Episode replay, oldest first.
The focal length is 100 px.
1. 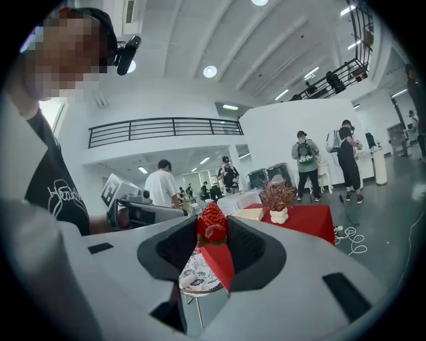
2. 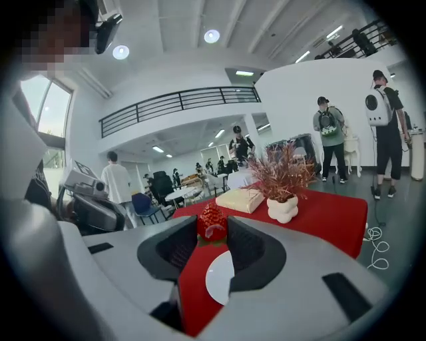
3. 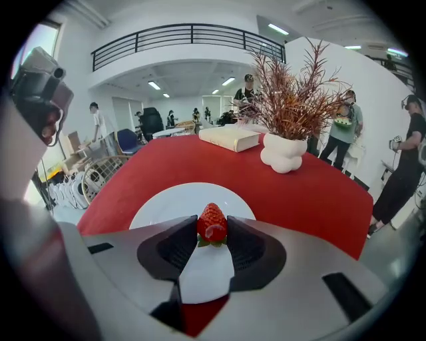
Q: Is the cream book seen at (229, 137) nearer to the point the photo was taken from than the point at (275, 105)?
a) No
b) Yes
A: a)
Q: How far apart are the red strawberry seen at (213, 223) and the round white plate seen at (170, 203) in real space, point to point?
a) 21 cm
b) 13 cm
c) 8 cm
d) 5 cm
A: c)
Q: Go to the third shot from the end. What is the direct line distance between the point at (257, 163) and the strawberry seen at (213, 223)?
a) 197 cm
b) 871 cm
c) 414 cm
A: c)
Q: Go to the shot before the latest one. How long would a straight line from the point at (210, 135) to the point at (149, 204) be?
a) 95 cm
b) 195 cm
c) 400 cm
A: c)
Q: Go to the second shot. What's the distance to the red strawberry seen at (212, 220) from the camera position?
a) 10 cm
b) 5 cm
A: a)
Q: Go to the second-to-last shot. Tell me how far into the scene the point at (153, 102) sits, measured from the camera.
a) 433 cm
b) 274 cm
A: b)
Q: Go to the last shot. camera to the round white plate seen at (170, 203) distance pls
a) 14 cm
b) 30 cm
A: a)
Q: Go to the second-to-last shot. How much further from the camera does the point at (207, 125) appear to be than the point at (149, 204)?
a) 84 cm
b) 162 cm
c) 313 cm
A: b)
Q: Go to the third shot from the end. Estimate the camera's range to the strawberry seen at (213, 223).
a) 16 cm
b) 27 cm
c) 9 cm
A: c)
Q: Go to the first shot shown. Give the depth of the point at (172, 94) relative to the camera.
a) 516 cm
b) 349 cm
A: b)
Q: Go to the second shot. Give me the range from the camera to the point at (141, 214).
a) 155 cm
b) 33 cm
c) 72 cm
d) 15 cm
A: a)
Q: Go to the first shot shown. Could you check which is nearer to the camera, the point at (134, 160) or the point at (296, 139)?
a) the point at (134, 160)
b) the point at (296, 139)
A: b)
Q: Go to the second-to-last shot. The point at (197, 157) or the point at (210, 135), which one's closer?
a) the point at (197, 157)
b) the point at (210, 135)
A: b)
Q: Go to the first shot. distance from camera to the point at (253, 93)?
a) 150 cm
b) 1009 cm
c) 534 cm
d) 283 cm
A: c)
